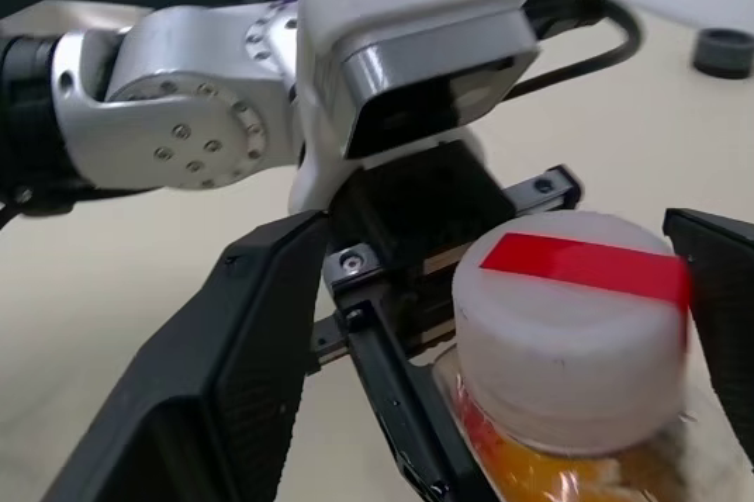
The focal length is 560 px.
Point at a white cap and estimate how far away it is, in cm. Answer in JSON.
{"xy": [573, 353], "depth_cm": 8.6}
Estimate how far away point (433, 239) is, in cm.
15.0
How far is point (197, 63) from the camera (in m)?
0.19
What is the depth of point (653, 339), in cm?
8.8
